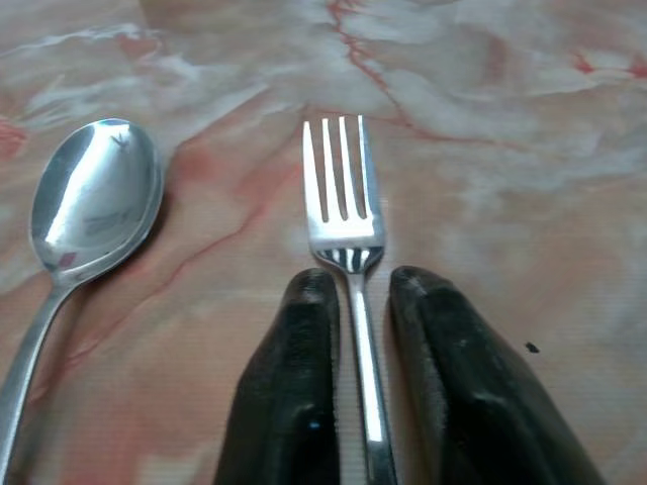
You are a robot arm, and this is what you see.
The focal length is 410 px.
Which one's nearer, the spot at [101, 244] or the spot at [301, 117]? The spot at [101, 244] is nearer.
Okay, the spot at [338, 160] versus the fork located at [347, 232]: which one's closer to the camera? Looks like the fork located at [347, 232].
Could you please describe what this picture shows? A metal fork lies between two black gripper fingers, with a metal spoon to its left, on a pinkish, marble-patterned surface.
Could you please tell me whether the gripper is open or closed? The gripper is open.
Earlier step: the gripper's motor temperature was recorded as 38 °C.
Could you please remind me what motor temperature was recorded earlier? 38 °C
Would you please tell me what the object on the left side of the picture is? It is a metal spoon.
